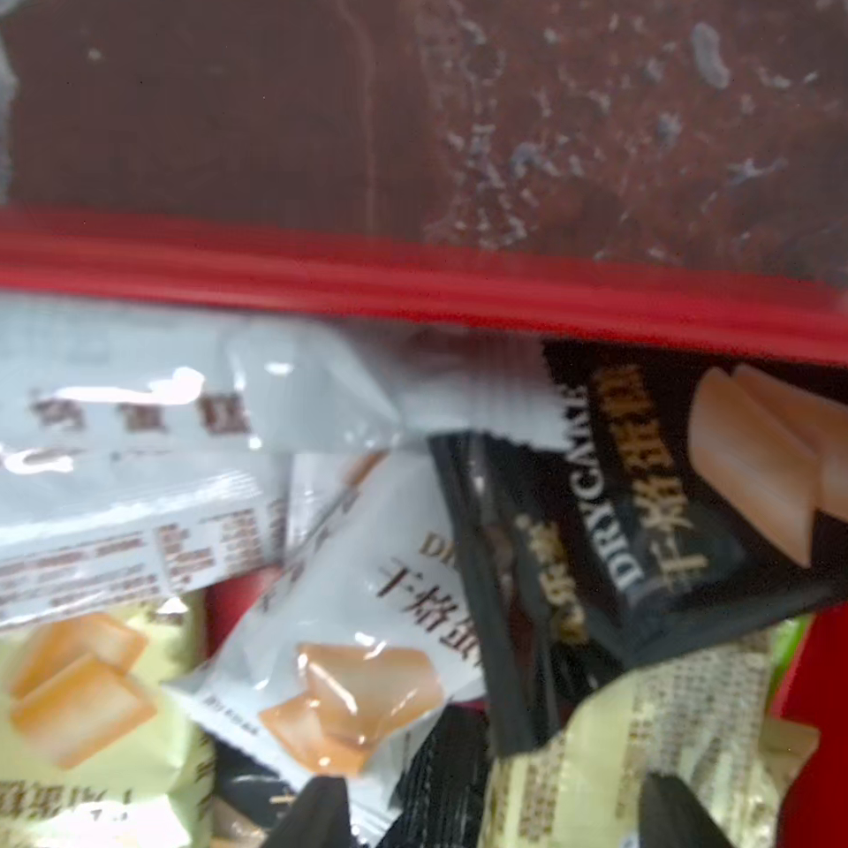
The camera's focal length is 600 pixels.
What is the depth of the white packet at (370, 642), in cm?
10.6
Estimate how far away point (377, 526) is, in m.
0.10
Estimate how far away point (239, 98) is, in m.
0.10
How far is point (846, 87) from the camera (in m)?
0.10
